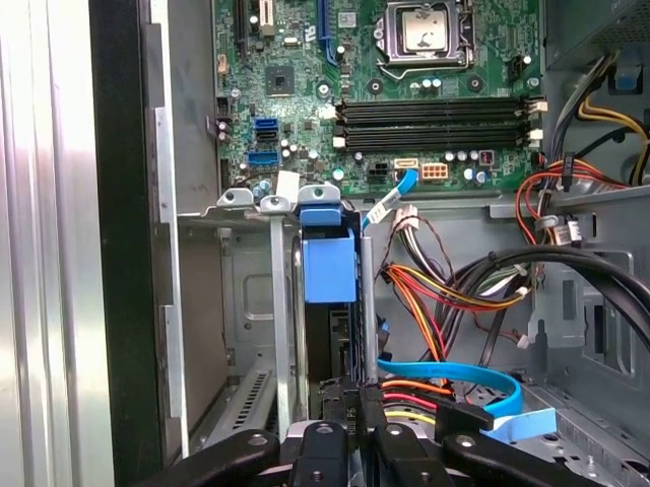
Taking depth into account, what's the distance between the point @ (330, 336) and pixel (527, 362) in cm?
about 22.9 cm

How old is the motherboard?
Can't tell from the photo.

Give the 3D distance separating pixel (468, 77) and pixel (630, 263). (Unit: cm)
about 17.3 cm

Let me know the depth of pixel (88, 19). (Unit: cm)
about 14.8 cm

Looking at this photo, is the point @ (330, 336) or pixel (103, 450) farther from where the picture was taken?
pixel (103, 450)

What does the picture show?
It shows the inside of an open desktop computer, with a black gripper reaching in near the drive bay and cables.

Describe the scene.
An open computer case shows a green circuit board at the top, with a processor socket and black memory slots. Below it are a metal drive bay with a blue plastic part and bundles of colourful cables. Black gripper fingers reach in from the bottom edge.

